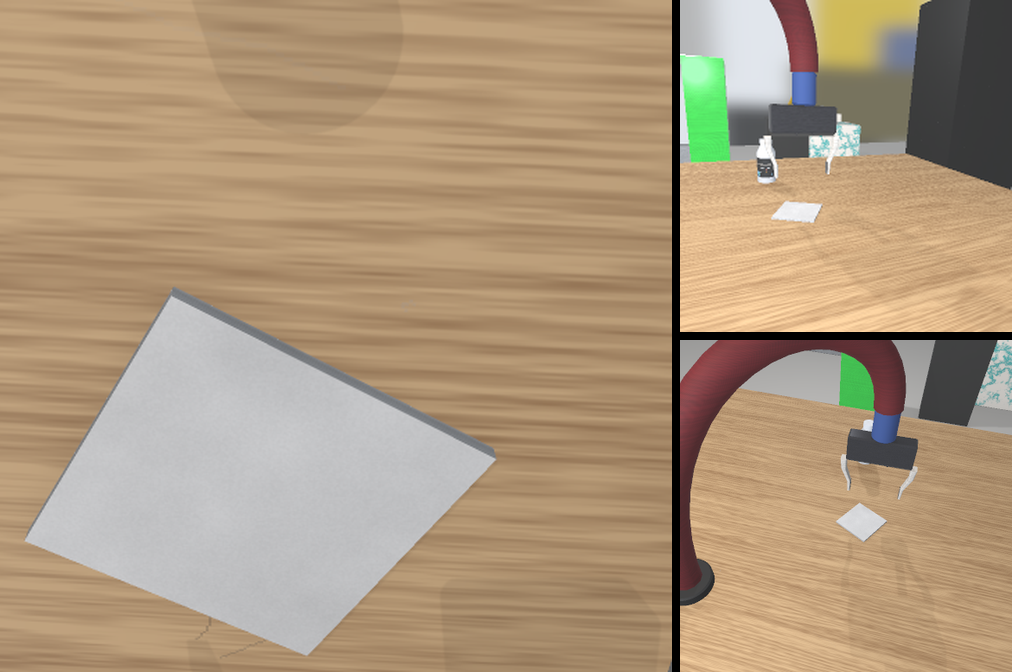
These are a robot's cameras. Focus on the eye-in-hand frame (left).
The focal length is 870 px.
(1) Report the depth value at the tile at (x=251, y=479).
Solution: 20 centimeters.
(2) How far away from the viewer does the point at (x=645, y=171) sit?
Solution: 16 centimeters.
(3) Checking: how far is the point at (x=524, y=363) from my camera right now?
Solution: 19 centimeters.
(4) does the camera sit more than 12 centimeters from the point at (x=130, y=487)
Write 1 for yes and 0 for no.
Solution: 1
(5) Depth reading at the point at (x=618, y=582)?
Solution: 22 centimeters.
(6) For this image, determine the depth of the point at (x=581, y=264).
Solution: 17 centimeters.
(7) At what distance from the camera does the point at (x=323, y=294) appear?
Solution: 18 centimeters.
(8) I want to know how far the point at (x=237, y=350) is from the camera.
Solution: 18 centimeters.
